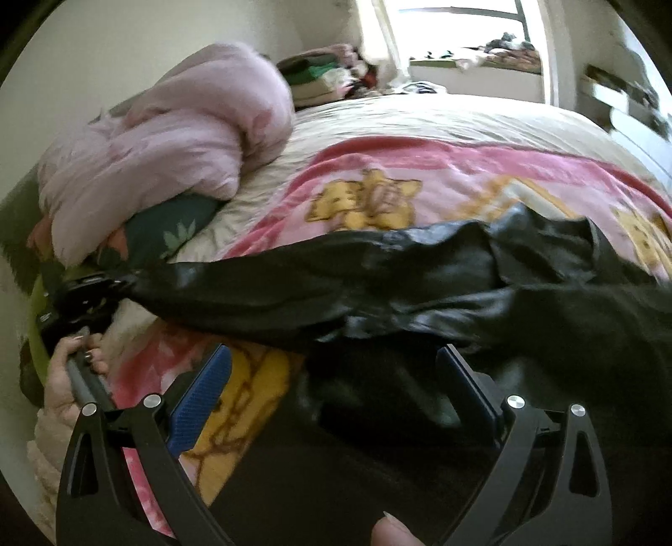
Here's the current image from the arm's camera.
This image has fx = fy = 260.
Tell me how far into the scene the black jacket near 378,285 sits, measured from the camera.
Answer: roughly 10.2 in
The spot at pixel 353,249 — depth?
Answer: roughly 11.7 in
Find the depth of the spot at pixel 486,326.
Answer: roughly 6.9 in
Determine whether the spot at pixel 308,127 or the spot at pixel 510,278 is closer to the camera.
Answer: the spot at pixel 510,278
What depth would a depth sensor at the camera report for the spot at pixel 319,315?
Answer: roughly 9.7 in
Depth reading at the spot at pixel 486,432?
Answer: roughly 2.4 in
Find the distance between the spot at pixel 198,468 and the camera.
Answer: roughly 6.6 in
